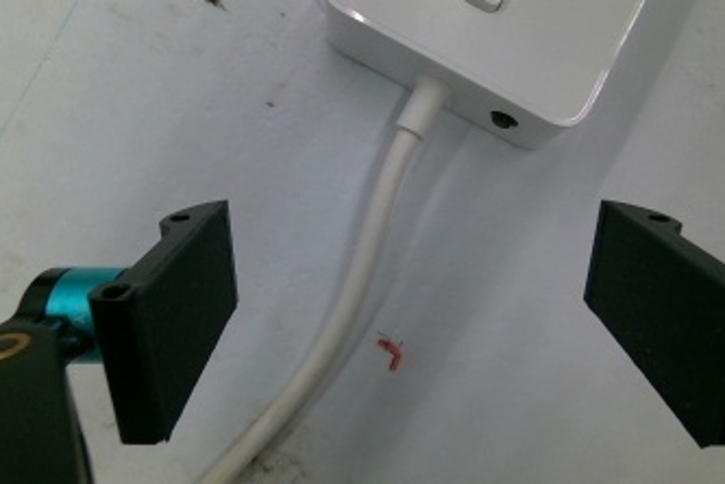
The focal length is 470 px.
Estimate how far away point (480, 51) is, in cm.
13.5
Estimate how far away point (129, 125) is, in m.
0.161
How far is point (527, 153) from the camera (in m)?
0.163
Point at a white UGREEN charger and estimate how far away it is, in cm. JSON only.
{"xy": [506, 27], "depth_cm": 13.5}
